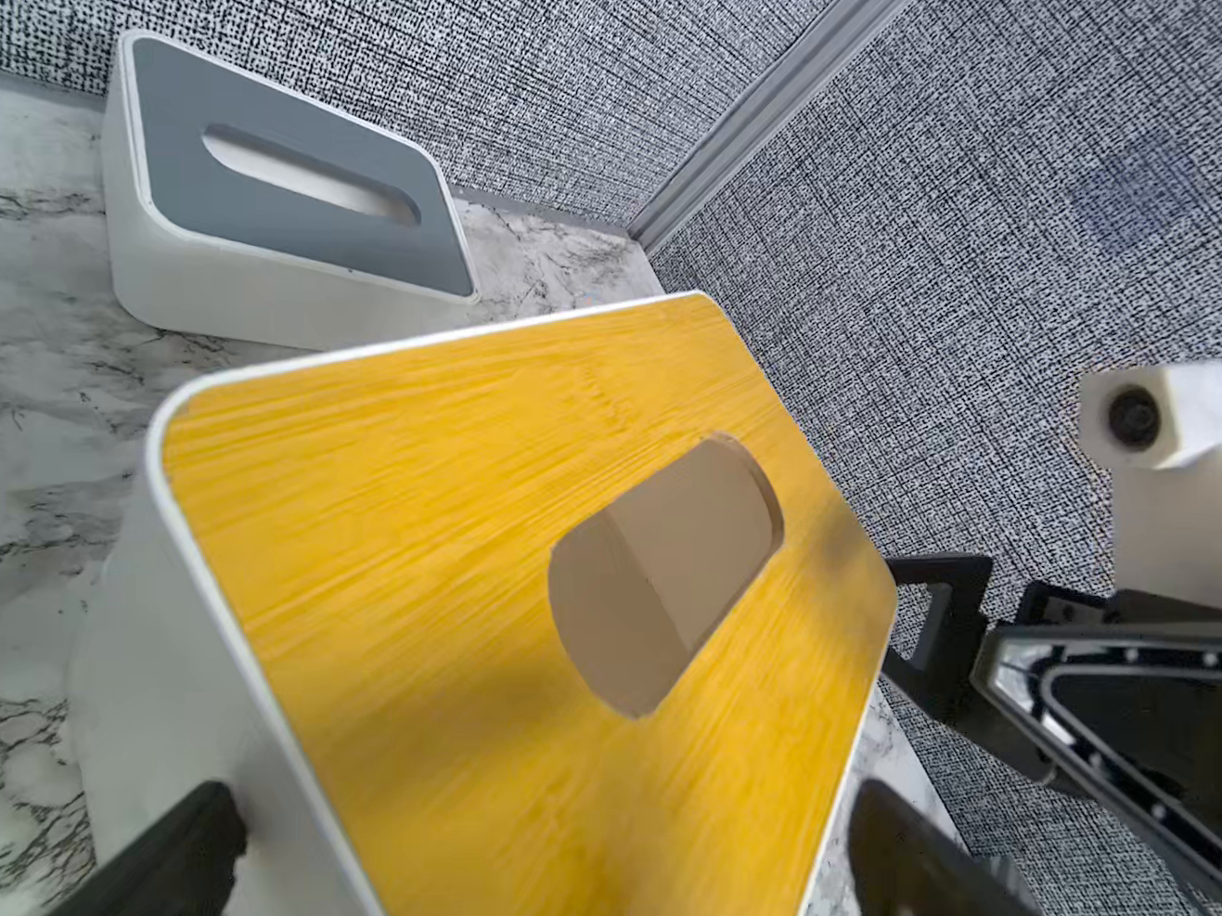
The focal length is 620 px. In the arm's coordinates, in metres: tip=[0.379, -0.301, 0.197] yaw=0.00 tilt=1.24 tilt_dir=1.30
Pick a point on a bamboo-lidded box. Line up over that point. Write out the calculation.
Bamboo-lidded box: at (495, 596)
Spot straight below the gripper: (531, 810)
Offset right in the image ≈ -0.010 m
Offset up in the image ≈ 0.029 m
Image right, in the arm's axes = (cos(yaw), sin(yaw)) = (cos(0.00), sin(0.00)) = (1.000, 0.000)
Image up, in the arm's axes = (-sin(yaw), cos(yaw)) = (0.000, 1.000)
Move = offset right × image right + offset up × image up = -0.010 × (1.000, 0.000) + 0.029 × (0.000, 1.000) = (-0.010, 0.029) m
Target = tip + move = (0.379, -0.301) + (-0.010, 0.029) = (0.369, -0.272) m
Distance to move = √((-0.010)² + 0.029²) = 0.031 m
Lined up before moving (within 0.02 m)? 0.031 ≥ 0.02, so no
